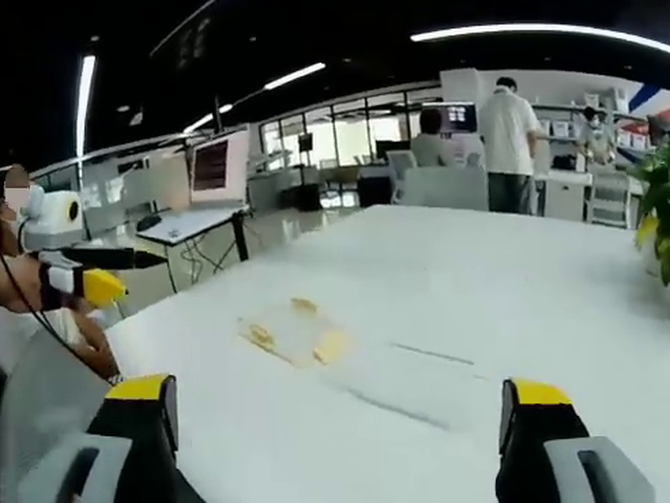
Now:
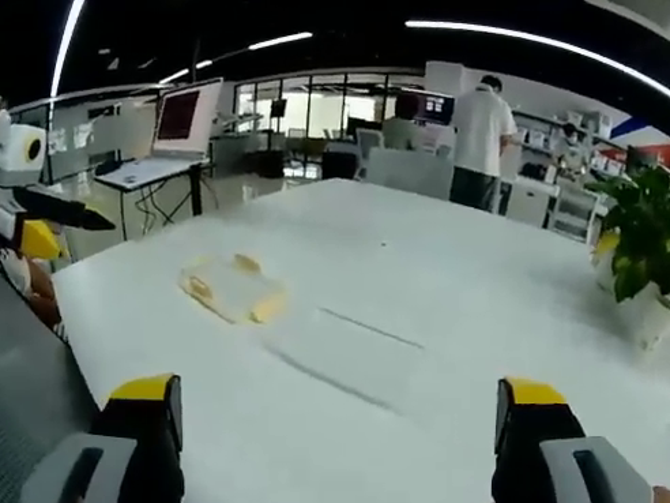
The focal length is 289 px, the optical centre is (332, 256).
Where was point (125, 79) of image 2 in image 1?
[150, 133]
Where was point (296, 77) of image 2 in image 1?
[317, 108]
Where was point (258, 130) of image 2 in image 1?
[289, 166]
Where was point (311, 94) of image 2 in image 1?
[335, 123]
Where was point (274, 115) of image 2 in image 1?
[302, 149]
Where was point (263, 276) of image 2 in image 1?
[321, 316]
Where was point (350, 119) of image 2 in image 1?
[378, 142]
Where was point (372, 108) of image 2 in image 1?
[397, 127]
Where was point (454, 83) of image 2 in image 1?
[471, 89]
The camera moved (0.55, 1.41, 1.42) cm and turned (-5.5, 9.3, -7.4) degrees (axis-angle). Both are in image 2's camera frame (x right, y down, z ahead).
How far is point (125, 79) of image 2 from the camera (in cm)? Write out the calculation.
In image 1: (150, 133)
Lens distortion: too large to triangulate
Depth ~ 403.6 cm
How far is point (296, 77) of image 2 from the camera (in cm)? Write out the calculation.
In image 1: (317, 108)
Lens distortion: too large to triangulate
Depth ~ 554.4 cm
